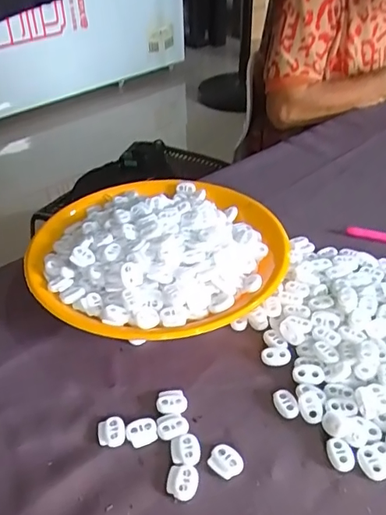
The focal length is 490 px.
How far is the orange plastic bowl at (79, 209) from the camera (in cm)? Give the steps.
Edge pixels: (24, 264), (291, 248)
Real span: about 25.4 cm
Apparent span = sqrt((291 - 24)^2 + (264 - 248)^2) = 267 px
Distance = focal length * real span / apparent span = 490 * 25.4 / 267 = 46.6 cm
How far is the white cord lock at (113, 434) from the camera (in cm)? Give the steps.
Edge pixels: (111, 416), (111, 448)
Real span: about 2.2 cm
Apparent span = 448 - 416 = 32 px
Distance = focal length * real span / apparent span = 490 * 2.2 / 32 = 33.7 cm
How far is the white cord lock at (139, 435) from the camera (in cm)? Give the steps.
Edge pixels: (125, 433), (157, 433)
Real span: about 2.2 cm
Apparent span = 157 - 125 = 32 px
Distance = focal length * real span / apparent span = 490 * 2.2 / 32 = 33.7 cm
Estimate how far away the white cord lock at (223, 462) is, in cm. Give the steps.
Edge pixels: (212, 449), (240, 473)
Real span: about 2.4 cm
Apparent span = sqrt((240 - 212)^2 + (473 - 449)^2) = 37 px
Distance = focal length * real span / apparent span = 490 * 2.4 / 37 = 31.8 cm
